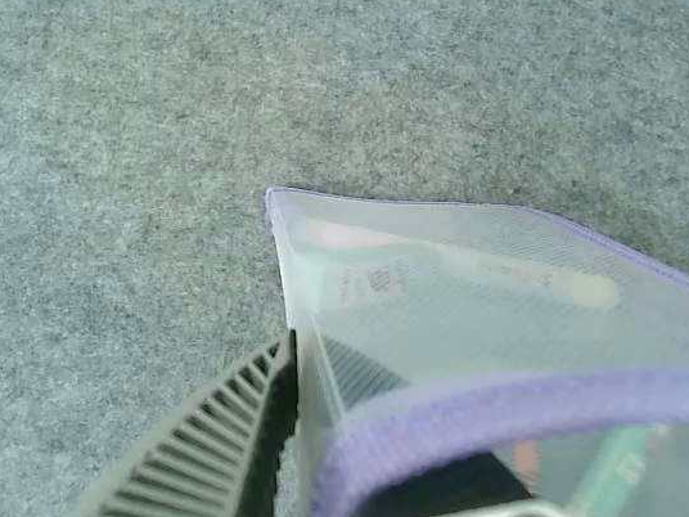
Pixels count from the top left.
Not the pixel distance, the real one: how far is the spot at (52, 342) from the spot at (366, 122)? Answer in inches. 7
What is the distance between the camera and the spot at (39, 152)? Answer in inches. 11
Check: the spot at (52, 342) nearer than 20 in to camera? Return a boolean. true
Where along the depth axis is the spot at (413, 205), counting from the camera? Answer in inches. 11
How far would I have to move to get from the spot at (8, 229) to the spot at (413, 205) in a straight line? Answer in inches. 8
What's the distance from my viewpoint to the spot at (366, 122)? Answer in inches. 12
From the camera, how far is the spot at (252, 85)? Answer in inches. 12
